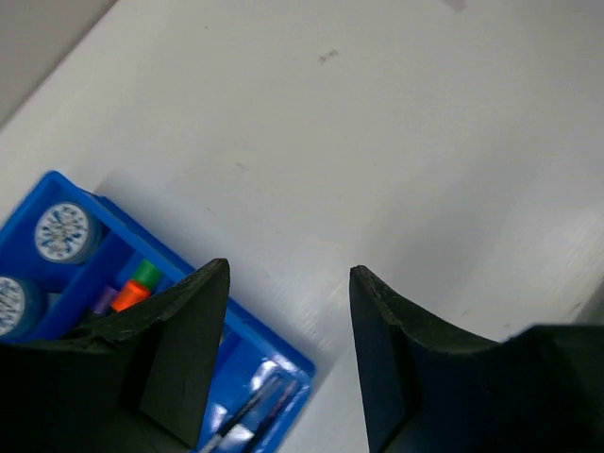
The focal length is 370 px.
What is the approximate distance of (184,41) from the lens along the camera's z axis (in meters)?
0.495

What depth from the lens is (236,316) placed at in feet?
1.082

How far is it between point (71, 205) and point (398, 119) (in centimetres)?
36.9

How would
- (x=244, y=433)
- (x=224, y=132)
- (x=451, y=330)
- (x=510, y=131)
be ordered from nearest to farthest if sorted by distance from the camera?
(x=451, y=330) < (x=244, y=433) < (x=510, y=131) < (x=224, y=132)

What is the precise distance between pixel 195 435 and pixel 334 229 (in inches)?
12.48

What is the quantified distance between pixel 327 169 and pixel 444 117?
5.73 inches

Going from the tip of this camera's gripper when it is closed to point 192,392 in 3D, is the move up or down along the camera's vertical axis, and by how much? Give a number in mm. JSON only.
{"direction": "down", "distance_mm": 29}

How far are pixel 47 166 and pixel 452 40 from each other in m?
0.538

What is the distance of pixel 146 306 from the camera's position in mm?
95

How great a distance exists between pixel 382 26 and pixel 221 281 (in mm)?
438

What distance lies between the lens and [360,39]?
1.499ft

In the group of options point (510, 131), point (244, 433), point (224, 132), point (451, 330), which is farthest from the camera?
point (224, 132)

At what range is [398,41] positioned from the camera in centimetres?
44.9

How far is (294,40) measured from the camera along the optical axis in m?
0.470

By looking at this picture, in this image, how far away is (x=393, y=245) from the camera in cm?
39.9

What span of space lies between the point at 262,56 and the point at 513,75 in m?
0.300

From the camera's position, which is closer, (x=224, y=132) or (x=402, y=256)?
(x=402, y=256)

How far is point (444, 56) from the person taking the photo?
436 millimetres

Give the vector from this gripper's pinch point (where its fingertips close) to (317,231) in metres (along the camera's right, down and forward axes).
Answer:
(0.023, -0.015, 0.265)

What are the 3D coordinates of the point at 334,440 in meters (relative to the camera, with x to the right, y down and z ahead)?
(0.033, 0.210, 0.368)

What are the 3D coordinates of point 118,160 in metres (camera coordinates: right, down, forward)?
(-0.235, -0.088, 0.471)

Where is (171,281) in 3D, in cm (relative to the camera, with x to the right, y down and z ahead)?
(-14.6, 5.8, 41.5)

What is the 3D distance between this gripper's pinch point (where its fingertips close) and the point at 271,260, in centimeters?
26.8

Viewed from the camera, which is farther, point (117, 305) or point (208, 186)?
point (208, 186)

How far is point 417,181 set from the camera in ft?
1.344

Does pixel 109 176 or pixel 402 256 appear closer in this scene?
pixel 402 256

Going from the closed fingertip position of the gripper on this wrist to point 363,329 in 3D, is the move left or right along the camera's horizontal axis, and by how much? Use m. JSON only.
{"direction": "right", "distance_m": 0.026}
